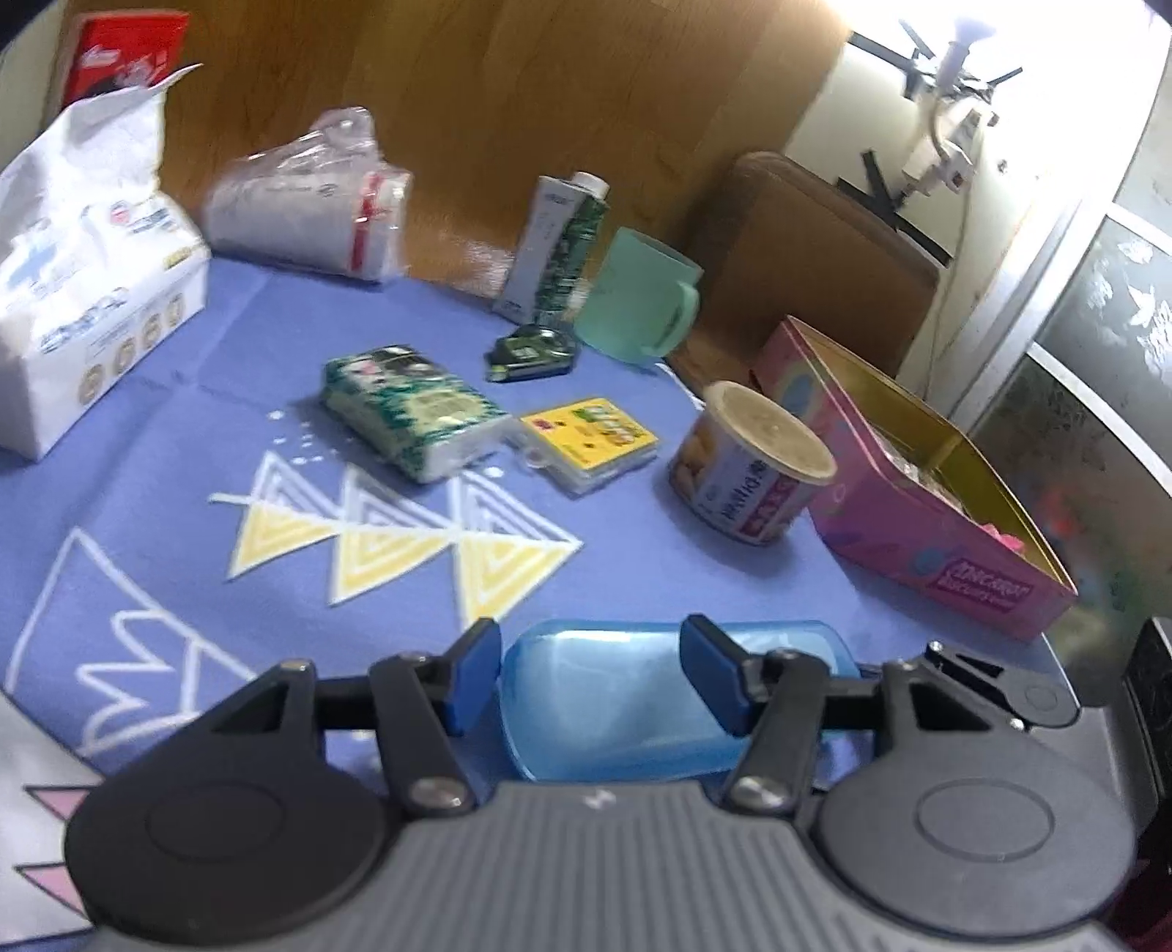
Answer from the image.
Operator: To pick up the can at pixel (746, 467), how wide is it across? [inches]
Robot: 2.9 inches.
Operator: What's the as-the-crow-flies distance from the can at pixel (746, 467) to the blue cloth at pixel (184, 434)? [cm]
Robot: 25.9 centimeters.
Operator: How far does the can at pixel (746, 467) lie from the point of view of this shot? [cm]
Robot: 26.3 centimeters.
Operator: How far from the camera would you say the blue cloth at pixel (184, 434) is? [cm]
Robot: 17.2 centimeters.
